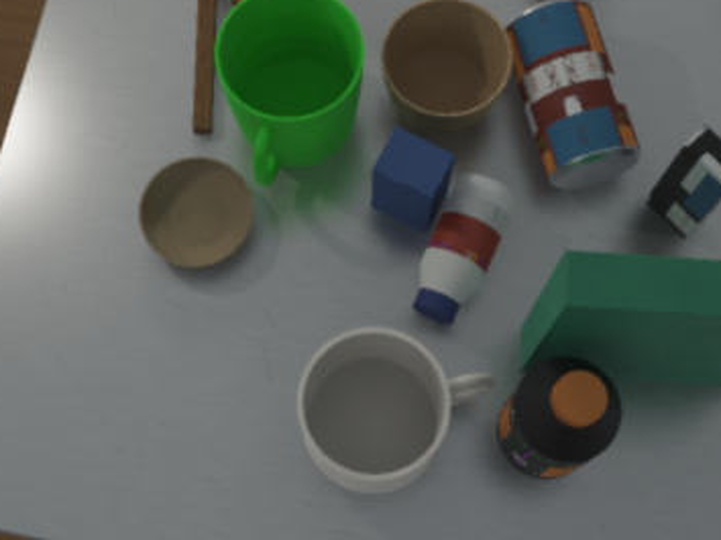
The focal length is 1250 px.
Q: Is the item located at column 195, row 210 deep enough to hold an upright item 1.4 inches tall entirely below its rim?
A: No
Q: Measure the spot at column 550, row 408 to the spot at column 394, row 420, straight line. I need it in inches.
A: 5.9 inches
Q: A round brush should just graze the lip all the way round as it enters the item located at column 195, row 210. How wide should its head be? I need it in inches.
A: 3.1 inches
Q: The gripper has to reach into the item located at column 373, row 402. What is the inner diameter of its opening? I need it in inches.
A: 3.4 inches
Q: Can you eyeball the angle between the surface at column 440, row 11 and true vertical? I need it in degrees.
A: 6 deg
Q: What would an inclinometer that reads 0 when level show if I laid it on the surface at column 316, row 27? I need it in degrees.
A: 87 deg
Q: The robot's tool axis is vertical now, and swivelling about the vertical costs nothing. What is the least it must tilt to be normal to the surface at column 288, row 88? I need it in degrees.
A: 0 deg
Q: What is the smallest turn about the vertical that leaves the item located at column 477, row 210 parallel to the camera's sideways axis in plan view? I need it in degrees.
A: 66 deg
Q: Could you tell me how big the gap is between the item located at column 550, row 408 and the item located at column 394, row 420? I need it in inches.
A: 0.5 inches
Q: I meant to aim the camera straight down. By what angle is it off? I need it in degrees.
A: 15 deg
